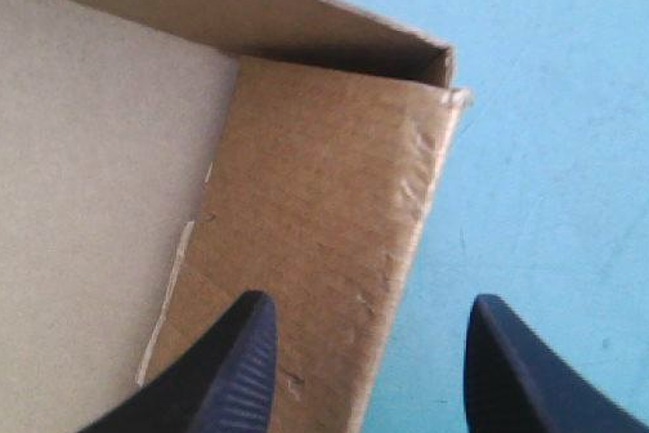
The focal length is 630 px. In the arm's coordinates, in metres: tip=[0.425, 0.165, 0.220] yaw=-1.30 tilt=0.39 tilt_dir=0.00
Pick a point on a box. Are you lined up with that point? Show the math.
Box: at (189, 130)
Going straight down, the gripper lands at: (357, 308)
Gap right in the picture ≈ -0.054 m
Gap up in the picture ≈ 0.047 m
Picture right, in the arm's axes = (cos(yaw), sin(yaw)) = (cos(-1.30), sin(-1.30)) = (0.267, -0.964)
Picture up, in the arm's axes = (-sin(yaw), cos(yaw)) = (0.964, 0.267)
Move = gap right · picture right + gap up · picture up = -0.054 · (0.267, -0.964) + 0.047 · (0.964, 0.267) = (0.031, 0.065) m
Goal = tip + move = (0.425, 0.165) + (0.031, 0.065) = (0.456, 0.230) m
Distance to move = √(0.031² + 0.065²) = 0.072 m
Lined up (within 0.02 m)? 0.072 ≥ 0.02, so no
